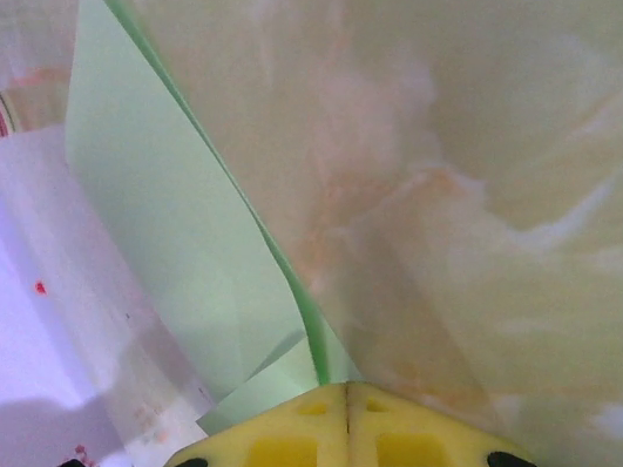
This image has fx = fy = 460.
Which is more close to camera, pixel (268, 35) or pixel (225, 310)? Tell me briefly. Pixel (268, 35) is in front.
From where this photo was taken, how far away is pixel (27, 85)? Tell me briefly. The depth is 0.223 meters.
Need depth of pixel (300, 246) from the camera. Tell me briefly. Somewhere near 0.089 meters.
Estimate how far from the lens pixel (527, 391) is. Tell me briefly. About 0.059 meters from the camera.
